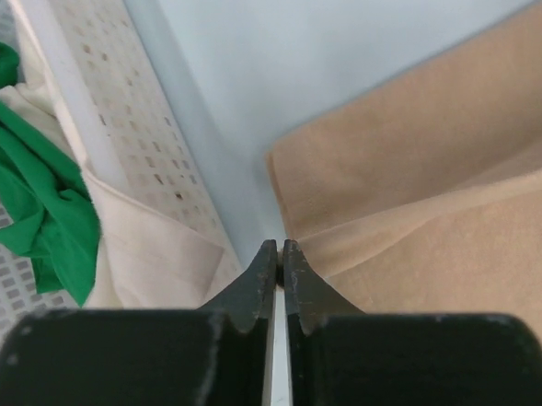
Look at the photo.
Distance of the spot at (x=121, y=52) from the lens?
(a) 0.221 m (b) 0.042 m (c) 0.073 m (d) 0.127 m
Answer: (a)
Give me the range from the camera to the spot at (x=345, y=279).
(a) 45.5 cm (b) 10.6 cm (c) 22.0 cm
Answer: (c)
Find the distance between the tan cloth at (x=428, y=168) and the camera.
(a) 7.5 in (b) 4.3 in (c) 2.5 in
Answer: (a)
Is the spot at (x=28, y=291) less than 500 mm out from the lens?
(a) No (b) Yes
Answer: (b)
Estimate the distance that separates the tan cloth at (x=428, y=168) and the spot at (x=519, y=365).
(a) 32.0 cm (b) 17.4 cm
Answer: (b)
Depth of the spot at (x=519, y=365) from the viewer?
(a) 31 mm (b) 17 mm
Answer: (a)
